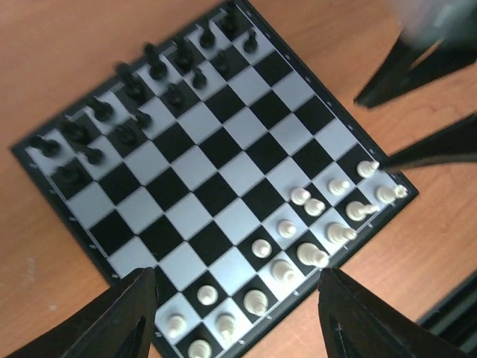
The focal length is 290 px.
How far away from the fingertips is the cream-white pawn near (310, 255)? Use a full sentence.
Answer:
The Euclidean distance from the gripper fingertips to the cream-white pawn near (310, 255) is 6.7 inches.
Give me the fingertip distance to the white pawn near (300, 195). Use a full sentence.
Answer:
Distance from the claw tips to the white pawn near (300, 195) is estimated at 7.3 inches.
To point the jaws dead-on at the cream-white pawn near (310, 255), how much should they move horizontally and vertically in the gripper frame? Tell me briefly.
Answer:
Move 2.5 inches to the right and 3.6 inches down.
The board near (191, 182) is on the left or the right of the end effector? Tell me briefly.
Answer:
Measured against the claw, the board near (191, 182) lies left.
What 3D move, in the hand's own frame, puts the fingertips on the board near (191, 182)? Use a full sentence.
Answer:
Go 1.7 inches to the left, 1.8 inches down and 6.9 inches forward.
